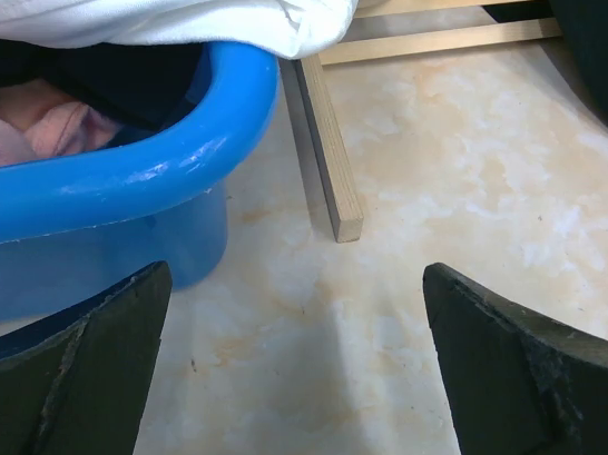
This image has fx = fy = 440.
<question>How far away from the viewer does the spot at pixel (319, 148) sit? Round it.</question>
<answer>roughly 24 centimetres</answer>
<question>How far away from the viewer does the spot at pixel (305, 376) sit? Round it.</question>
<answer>roughly 20 centimetres</answer>
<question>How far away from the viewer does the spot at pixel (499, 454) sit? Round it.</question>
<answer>roughly 10 centimetres</answer>
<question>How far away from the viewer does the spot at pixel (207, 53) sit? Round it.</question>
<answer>roughly 12 centimetres</answer>
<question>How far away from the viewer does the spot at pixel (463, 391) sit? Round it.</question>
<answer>roughly 12 centimetres</answer>
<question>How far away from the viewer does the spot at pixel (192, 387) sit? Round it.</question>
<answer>roughly 19 centimetres</answer>
